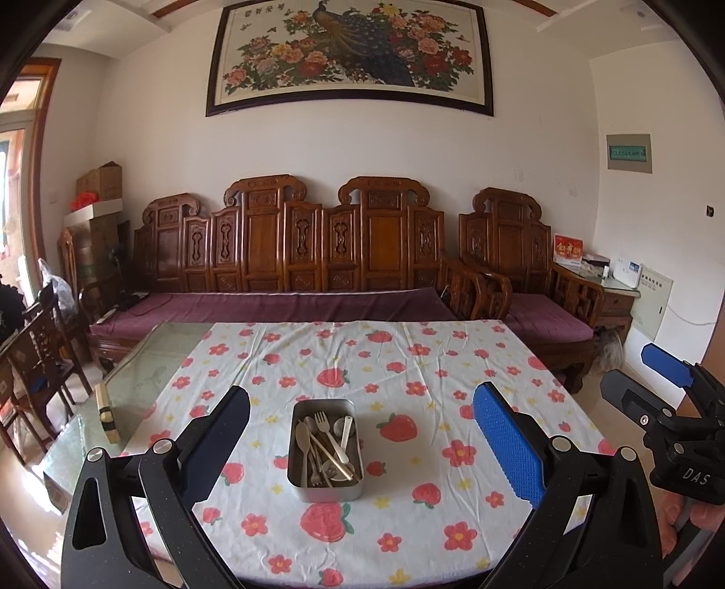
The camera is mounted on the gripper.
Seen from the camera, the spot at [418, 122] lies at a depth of 1.4 m.
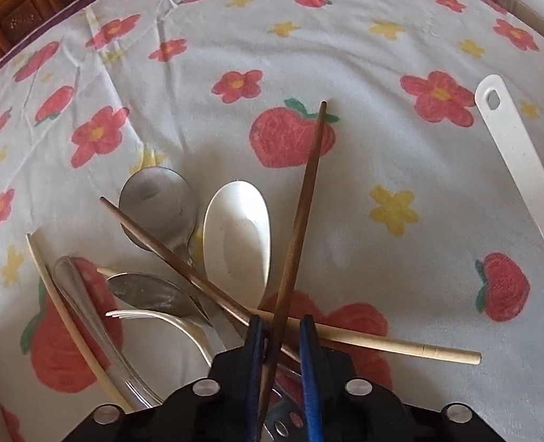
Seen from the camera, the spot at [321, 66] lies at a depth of 0.2 m.
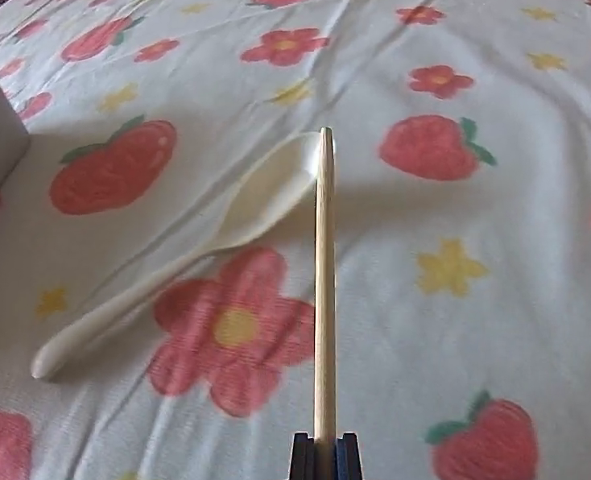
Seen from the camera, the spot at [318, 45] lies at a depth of 0.3 m.
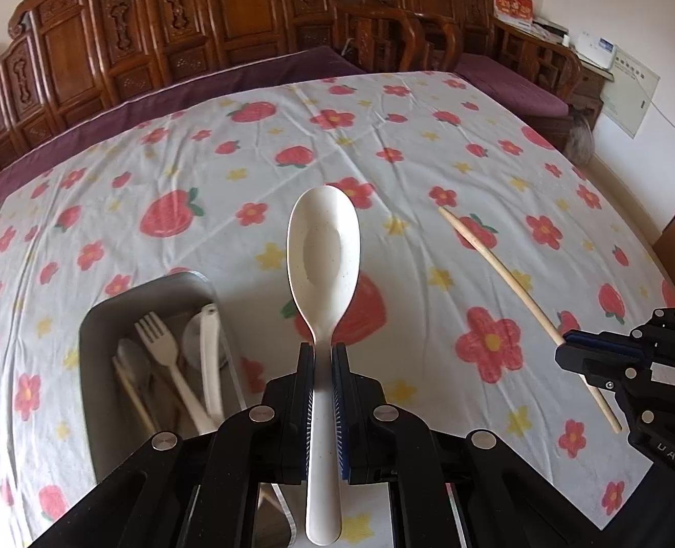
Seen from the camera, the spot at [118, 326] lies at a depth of 0.2 m.
